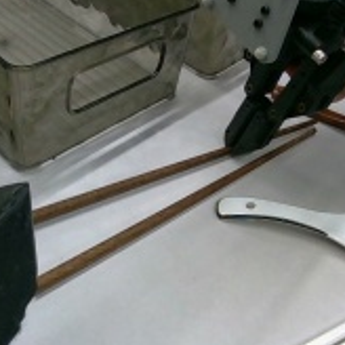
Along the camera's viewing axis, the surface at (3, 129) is 27 cm out.
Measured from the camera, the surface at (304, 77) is 27 cm away.
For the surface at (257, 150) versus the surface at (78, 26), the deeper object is the surface at (78, 26).
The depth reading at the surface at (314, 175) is 33 cm.
